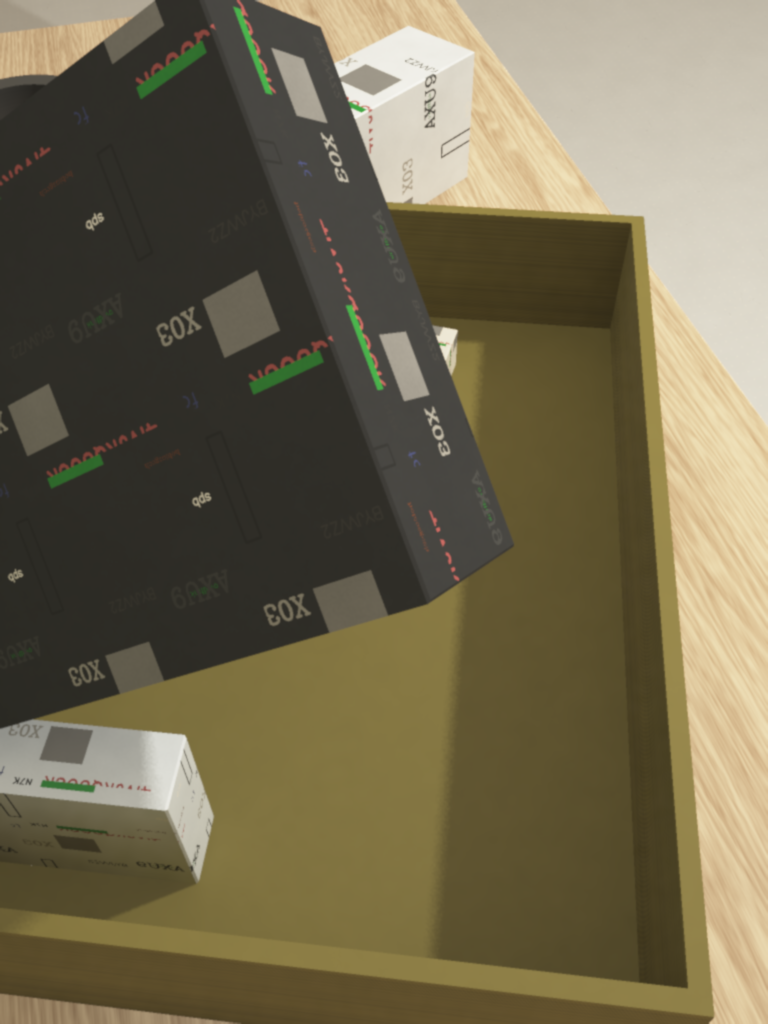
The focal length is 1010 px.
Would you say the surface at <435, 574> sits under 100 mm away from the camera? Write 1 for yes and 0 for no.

0

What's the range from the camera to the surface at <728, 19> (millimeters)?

2405 mm.

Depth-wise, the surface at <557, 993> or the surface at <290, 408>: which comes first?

The surface at <290, 408>.

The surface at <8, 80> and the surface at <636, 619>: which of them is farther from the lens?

The surface at <8, 80>.

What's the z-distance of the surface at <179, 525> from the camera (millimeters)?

272 mm.

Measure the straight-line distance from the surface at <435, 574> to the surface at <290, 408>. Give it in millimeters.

54 mm.

